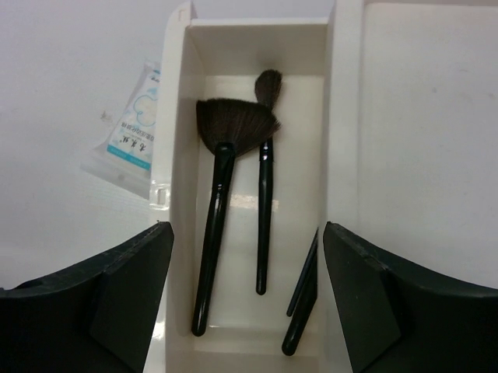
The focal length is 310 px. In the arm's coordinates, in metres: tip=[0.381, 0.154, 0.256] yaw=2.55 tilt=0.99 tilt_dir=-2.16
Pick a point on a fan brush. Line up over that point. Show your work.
Fan brush: at (220, 210)
Going straight down, the gripper lands at: (249, 228)
Gap right in the image ≈ -0.023 m
Gap up in the image ≈ 0.014 m
Image right, in the arm's axes = (cos(yaw), sin(yaw)) = (cos(2.55), sin(2.55)) = (-0.830, 0.558)
Image up, in the arm's axes = (-sin(yaw), cos(yaw)) = (-0.558, -0.830)
Move = gap right · image right + gap up · image up = -0.023 · (-0.830, 0.558) + 0.014 · (-0.558, -0.830) = (0.011, -0.024) m
Goal = tip + move = (0.381, 0.154) + (0.011, -0.024) = (0.392, 0.130) m
Distance to move = √(0.011² + (-0.024)²) = 0.026 m
Lined up before the move (within 0.02 m)? 0.026 ≥ 0.02, so no
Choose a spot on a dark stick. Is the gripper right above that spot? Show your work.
Dark stick: at (303, 299)
Going straight down, the gripper lands at: (249, 228)
Gap right in the image ≈ 0.039 m
Gap up in the image ≈ -0.051 m
Image right, in the arm's axes = (cos(yaw), sin(yaw)) = (cos(2.55), sin(2.55)) = (-0.830, 0.558)
Image up, in the arm's axes = (-sin(yaw), cos(yaw)) = (-0.558, -0.830)
Move = gap right · image right + gap up · image up = 0.039 · (-0.830, 0.558) + (-0.051) · (-0.558, -0.830) = (-0.004, 0.064) m
Goal = tip + move = (0.381, 0.154) + (-0.004, 0.064) = (0.377, 0.218) m
Distance to move = √((-0.004)² + 0.064²) = 0.064 m
Lined up (within 0.02 m)? 0.064 ≥ 0.02, so no
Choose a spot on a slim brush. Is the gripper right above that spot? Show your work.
Slim brush: at (264, 202)
Going straight down, the gripper lands at: (249, 228)
Gap right in the image ≈ 0.012 m
Gap up in the image ≈ 0.020 m
Image right, in the arm's axes = (cos(yaw), sin(yaw)) = (cos(2.55), sin(2.55)) = (-0.830, 0.558)
Image up, in the arm's axes = (-sin(yaw), cos(yaw)) = (-0.558, -0.830)
Move = gap right · image right + gap up · image up = 0.012 · (-0.830, 0.558) + 0.020 · (-0.558, -0.830) = (-0.021, -0.010) m
Goal = tip + move = (0.381, 0.154) + (-0.021, -0.010) = (0.360, 0.144) m
Distance to move = √((-0.021)² + (-0.010)²) = 0.023 m
Lined up (within 0.02 m)? 0.023 ≥ 0.02, so no
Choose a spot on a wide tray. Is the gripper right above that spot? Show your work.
Wide tray: at (412, 140)
Going straight down, the gripper lands at: (249, 228)
Gap right in the image ≈ 0.092 m
Gap up in the image ≈ 0.048 m
Image right, in the arm's axes = (cos(yaw), sin(yaw)) = (cos(2.55), sin(2.55)) = (-0.830, 0.558)
Image up, in the arm's axes = (-sin(yaw), cos(yaw)) = (-0.558, -0.830)
Move = gap right · image right + gap up · image up = 0.092 · (-0.830, 0.558) + 0.048 · (-0.558, -0.830) = (-0.103, 0.011) m
Goal = tip + move = (0.381, 0.154) + (-0.103, 0.011) = (0.278, 0.165) m
Distance to move = √((-0.103)² + 0.011²) = 0.104 m
Lined up (within 0.02 m)? 0.104 ≥ 0.02, so no
